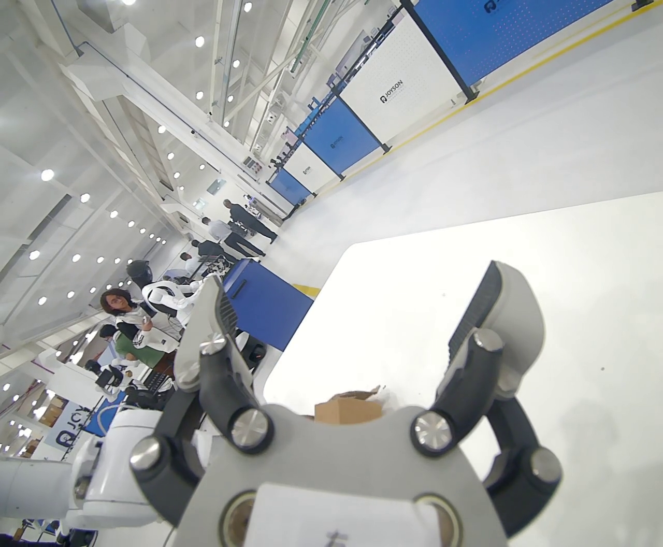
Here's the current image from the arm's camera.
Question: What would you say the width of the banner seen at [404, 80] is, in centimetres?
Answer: The banner seen at [404, 80]: about 130.4 centimetres.

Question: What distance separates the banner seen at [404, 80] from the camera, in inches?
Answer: It's about 117.6 inches away.

